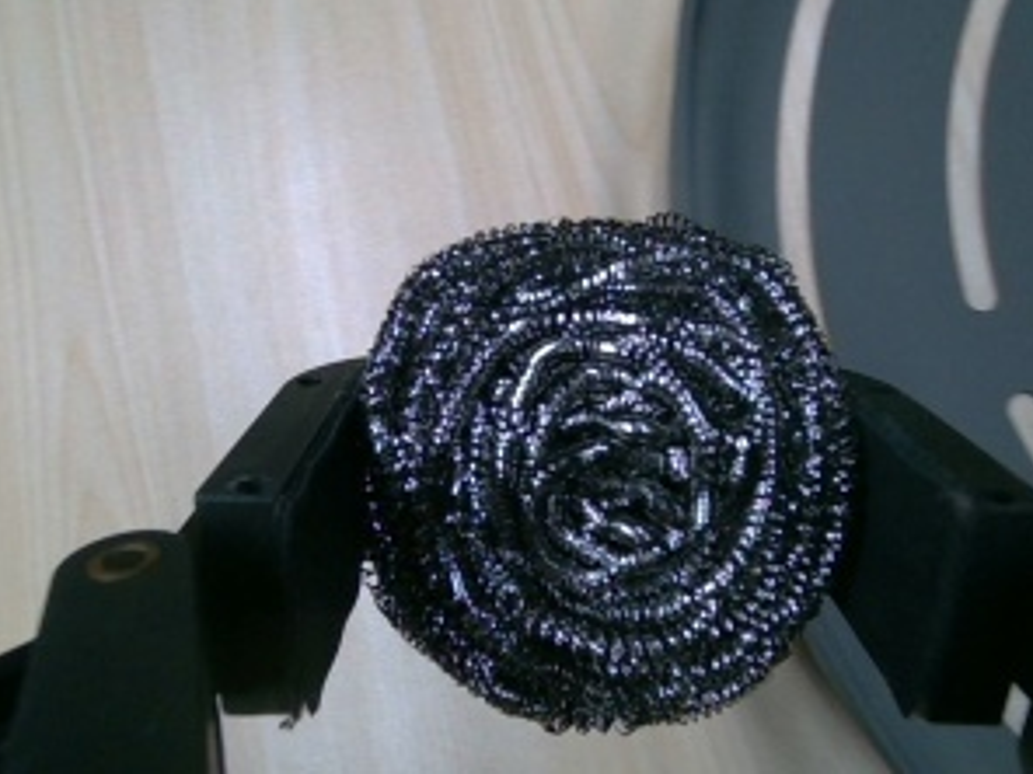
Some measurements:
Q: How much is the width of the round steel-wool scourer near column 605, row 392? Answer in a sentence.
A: The round steel-wool scourer near column 605, row 392 has a width of 5 cm.
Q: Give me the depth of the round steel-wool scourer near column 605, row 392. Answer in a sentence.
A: Looking through the camera, the round steel-wool scourer near column 605, row 392 is about 7 cm away.
